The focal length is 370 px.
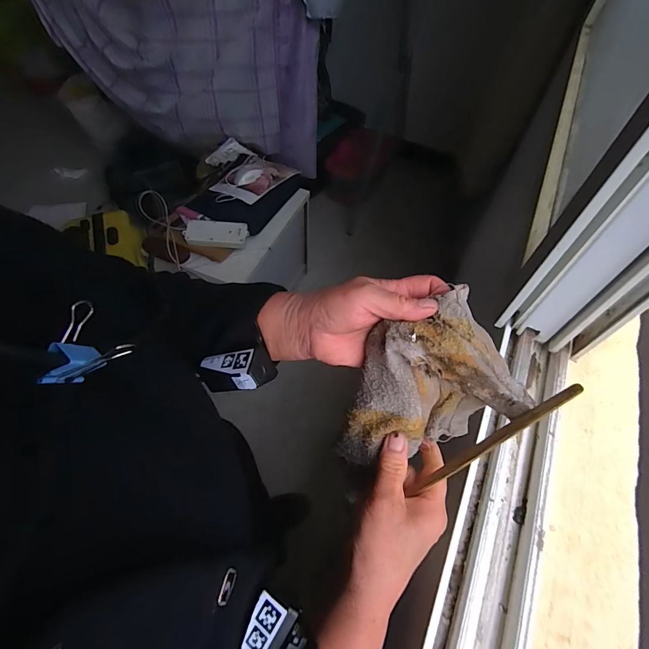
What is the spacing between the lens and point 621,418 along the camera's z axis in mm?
423

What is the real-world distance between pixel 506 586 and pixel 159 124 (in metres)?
1.739

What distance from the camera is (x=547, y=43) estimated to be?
1.369 meters

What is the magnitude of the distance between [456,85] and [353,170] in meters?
0.595

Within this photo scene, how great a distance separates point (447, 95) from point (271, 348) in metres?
1.835

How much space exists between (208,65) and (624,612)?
1629mm

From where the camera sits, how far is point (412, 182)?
1.856 m

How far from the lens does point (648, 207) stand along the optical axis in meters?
0.275

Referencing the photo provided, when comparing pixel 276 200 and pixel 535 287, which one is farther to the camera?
pixel 276 200

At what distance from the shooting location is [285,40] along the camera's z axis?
4.049ft

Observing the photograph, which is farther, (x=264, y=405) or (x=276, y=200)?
(x=264, y=405)

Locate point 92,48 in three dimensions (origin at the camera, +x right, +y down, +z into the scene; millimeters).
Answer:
(-872, -1039, 1349)

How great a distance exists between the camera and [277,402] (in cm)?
142.0

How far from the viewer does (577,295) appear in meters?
0.368

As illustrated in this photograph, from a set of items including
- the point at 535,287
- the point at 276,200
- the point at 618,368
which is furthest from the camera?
the point at 276,200

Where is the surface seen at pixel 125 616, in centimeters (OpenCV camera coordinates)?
(-13.1, 19.1, 25.4)

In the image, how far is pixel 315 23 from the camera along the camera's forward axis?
1.196 m

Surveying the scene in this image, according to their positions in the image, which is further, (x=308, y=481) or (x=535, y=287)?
(x=308, y=481)

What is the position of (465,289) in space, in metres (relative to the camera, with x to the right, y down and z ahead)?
(0.113, -0.028, 0.290)

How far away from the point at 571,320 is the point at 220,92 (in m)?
1.414

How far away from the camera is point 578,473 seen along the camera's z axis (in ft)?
1.252

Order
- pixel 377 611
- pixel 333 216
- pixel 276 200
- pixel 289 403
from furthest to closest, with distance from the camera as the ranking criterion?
pixel 333 216, pixel 289 403, pixel 276 200, pixel 377 611
